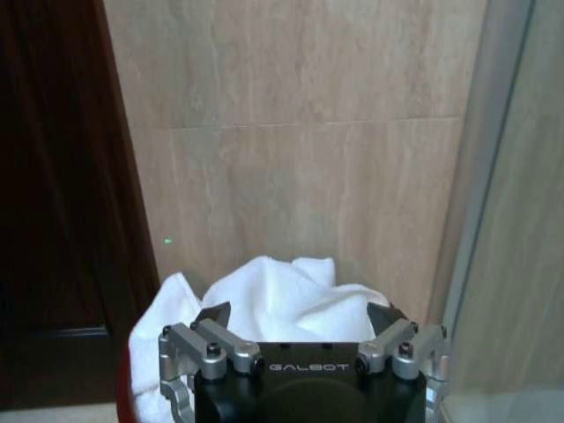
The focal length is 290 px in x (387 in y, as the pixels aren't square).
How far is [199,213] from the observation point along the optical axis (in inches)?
17.00

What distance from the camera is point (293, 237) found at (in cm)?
45.0

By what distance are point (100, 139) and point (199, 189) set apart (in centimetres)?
14.6

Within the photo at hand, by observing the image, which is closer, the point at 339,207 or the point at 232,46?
the point at 232,46

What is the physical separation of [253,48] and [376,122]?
0.594 feet

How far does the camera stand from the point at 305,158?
1.341ft

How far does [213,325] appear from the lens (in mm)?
148

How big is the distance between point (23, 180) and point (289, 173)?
485mm

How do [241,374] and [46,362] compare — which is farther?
[46,362]

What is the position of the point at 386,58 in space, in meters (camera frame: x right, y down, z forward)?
(0.130, -0.152, 0.369)

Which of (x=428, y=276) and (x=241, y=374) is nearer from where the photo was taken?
(x=241, y=374)

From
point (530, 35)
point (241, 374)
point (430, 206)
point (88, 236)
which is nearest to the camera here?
point (241, 374)

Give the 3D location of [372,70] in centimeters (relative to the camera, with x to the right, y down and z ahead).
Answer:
(11.3, -14.2, 37.4)

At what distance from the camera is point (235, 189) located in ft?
1.380

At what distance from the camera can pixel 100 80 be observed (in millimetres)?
372

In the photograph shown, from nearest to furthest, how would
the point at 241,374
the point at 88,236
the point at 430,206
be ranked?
the point at 241,374 → the point at 430,206 → the point at 88,236

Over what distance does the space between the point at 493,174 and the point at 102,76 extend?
0.527 m

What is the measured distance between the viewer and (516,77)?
347 mm

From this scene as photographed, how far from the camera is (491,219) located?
16.04 inches

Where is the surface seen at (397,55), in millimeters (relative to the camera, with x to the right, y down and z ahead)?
(143, -155, 368)

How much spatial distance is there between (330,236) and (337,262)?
1.55 inches

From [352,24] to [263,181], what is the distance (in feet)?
0.633

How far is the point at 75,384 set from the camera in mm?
669
